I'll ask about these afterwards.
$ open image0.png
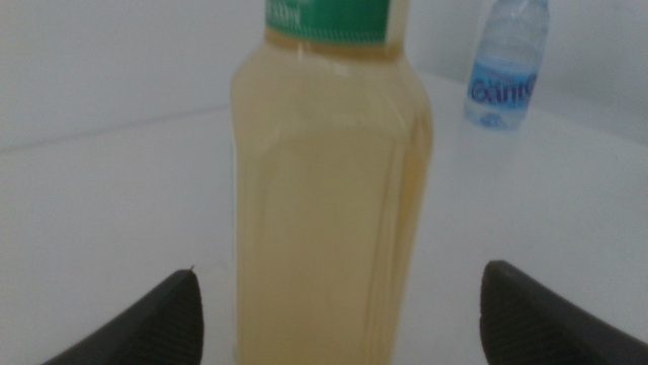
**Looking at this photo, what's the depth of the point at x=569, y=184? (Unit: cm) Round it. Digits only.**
38

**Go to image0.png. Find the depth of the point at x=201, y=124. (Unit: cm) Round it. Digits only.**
41

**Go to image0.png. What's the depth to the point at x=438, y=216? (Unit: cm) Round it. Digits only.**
32

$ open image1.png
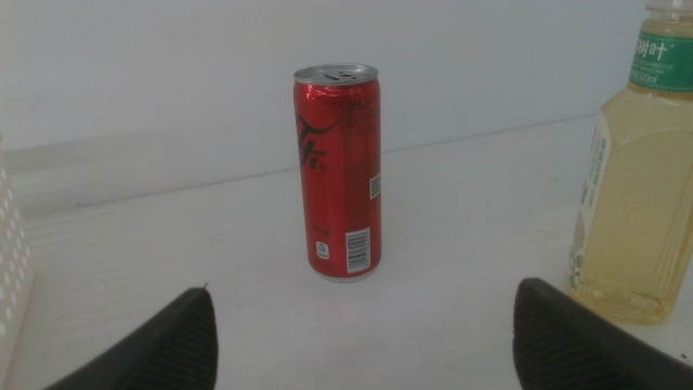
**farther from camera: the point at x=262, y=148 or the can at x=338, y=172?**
point at x=262, y=148

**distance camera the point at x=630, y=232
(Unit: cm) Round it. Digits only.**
29

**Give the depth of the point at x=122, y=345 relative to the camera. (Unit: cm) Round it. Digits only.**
9

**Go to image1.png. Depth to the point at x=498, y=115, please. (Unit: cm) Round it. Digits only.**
60

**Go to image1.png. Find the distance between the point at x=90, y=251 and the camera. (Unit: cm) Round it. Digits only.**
41

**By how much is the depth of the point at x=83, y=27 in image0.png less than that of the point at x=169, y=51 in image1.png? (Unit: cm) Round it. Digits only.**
9

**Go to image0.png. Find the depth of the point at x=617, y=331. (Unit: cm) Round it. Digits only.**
8

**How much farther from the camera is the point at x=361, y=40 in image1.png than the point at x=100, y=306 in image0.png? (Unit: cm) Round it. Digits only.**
27

